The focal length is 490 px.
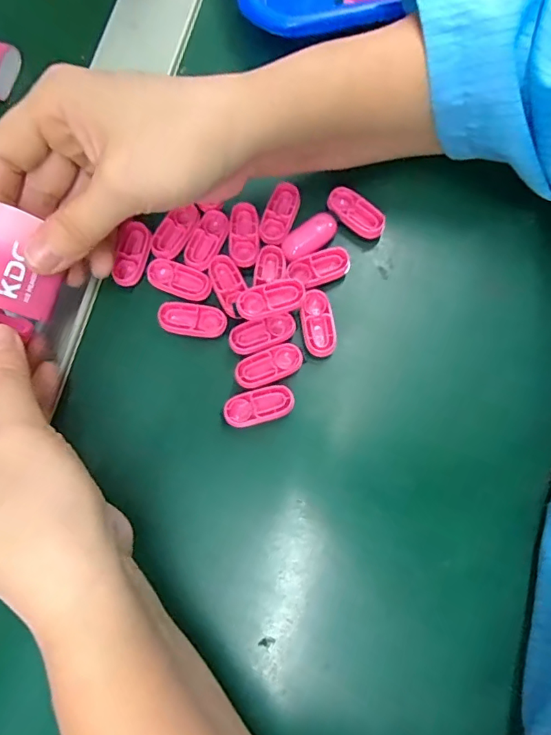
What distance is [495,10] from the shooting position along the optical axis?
20.2 cm

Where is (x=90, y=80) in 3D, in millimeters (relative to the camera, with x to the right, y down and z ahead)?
(-73, -112, 192)

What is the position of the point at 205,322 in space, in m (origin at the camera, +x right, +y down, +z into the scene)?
(-0.036, -0.023, 0.249)

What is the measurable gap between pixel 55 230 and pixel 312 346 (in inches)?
4.96

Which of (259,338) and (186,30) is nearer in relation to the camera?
(259,338)

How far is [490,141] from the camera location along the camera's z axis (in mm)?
231

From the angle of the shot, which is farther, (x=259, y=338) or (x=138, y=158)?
(x=259, y=338)

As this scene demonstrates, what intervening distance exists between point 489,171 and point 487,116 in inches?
1.94

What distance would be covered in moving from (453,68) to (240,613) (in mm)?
288

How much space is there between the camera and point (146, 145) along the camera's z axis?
18.4cm

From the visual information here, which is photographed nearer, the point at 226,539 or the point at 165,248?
the point at 165,248

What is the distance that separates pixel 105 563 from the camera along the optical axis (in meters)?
0.164

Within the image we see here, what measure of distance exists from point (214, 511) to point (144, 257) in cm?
15.7

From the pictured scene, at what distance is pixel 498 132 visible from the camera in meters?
0.226

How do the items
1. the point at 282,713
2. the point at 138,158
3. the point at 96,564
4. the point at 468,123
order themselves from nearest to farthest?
the point at 96,564 < the point at 138,158 < the point at 468,123 < the point at 282,713

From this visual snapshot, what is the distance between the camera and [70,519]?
6.49 inches

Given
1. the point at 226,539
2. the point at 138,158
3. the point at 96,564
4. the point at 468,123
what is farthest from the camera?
the point at 226,539

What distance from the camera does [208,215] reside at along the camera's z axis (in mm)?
260

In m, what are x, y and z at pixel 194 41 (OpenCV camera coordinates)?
(-0.053, -0.213, 0.321)

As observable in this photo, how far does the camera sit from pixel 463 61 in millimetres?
208

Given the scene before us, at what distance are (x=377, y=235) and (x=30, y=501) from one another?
0.666ft

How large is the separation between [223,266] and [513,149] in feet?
0.495

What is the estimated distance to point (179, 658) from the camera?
17.9 centimetres
